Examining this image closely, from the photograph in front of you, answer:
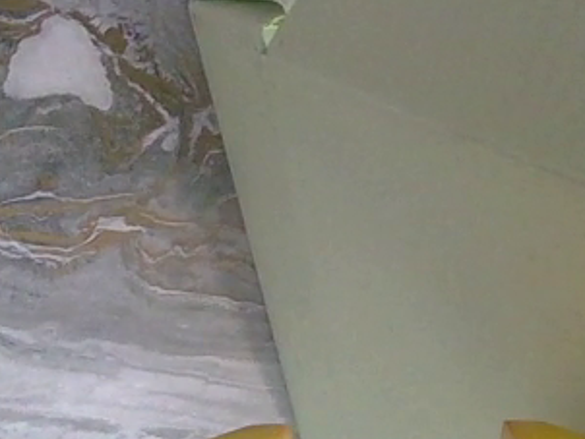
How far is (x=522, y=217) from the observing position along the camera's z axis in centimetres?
8.8

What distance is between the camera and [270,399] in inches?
8.55

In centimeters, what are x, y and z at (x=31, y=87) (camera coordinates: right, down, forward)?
(-5.1, -2.6, 15.7)

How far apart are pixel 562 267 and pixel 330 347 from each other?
0.089 metres

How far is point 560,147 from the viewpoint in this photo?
8.0 cm

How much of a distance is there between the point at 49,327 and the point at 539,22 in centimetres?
13.0

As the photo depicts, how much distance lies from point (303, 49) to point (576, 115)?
0.058m

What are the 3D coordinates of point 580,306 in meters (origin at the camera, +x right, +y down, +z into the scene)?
(0.033, 0.010, 0.084)

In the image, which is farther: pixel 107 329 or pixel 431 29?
pixel 107 329

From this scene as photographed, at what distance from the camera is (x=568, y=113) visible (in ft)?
0.261

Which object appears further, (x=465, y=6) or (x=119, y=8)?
(x=119, y=8)

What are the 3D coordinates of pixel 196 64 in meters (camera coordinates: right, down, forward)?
(-0.021, -0.035, 0.174)

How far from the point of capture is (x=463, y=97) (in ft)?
0.304

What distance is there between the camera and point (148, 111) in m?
0.171

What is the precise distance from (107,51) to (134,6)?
0.011 metres

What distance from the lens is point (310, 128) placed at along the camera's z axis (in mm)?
132

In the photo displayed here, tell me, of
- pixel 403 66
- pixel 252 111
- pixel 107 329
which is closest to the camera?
pixel 403 66

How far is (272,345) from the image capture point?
212 millimetres

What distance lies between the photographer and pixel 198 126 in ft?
0.588

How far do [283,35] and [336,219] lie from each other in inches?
1.33

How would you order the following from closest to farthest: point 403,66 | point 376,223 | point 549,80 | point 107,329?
point 549,80, point 403,66, point 376,223, point 107,329

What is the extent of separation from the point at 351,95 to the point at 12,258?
0.289 feet

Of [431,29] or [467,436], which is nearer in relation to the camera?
[431,29]
